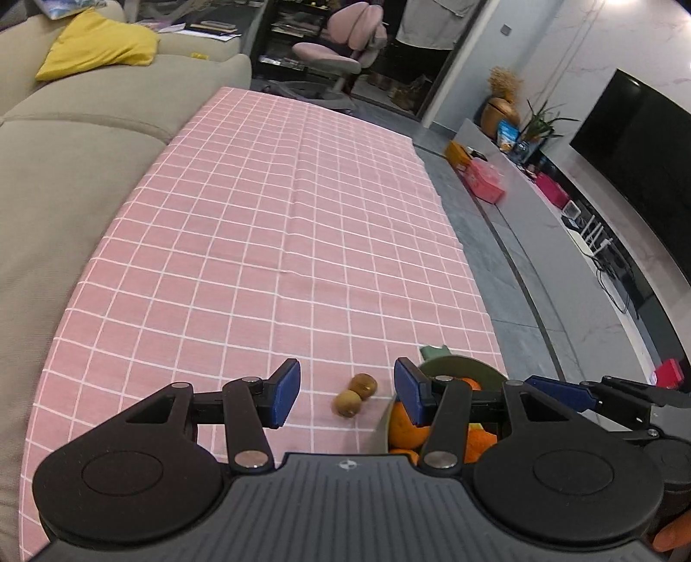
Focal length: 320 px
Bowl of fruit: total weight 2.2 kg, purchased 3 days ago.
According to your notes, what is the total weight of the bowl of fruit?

2.2 kg

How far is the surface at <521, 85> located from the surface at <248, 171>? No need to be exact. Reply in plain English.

A straight line from the surface at <521, 85> to the surface at <248, 171> would be 2.7 m long.

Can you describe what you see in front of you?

I see my two dark gripper fingers over a table with a pink and white grid cloth, two small round brown fruits beside a bowl of orange fruit, a pale sofa on the left, and a wall-mounted TV above a low cabinet on the right.

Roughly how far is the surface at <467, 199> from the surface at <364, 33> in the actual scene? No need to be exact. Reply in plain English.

The real-world distance between the surface at <467, 199> and the surface at <364, 33> is approximately 1.3 m.

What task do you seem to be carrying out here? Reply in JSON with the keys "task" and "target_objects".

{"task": "handling fruit on the table, possibly moving it into or out of the bowl", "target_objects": ["small round brown fruits", "bowl of orange fruit"]}

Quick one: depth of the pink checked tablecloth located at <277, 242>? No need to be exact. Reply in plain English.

The range from the camera to the pink checked tablecloth located at <277, 242> is 0.4 m.

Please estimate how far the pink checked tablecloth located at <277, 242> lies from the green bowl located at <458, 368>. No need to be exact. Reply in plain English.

The estimated distance from the green bowl located at <458, 368> to the pink checked tablecloth located at <277, 242> is 0.3 m.

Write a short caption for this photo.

A gripper reaches over a pink checked tablecloth with small brown fruits and a bowl of orange fruit on it.

